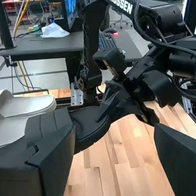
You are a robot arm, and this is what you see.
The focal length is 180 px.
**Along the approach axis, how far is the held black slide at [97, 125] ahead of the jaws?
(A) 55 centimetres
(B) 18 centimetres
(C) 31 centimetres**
B

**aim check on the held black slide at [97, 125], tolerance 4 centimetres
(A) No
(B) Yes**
A

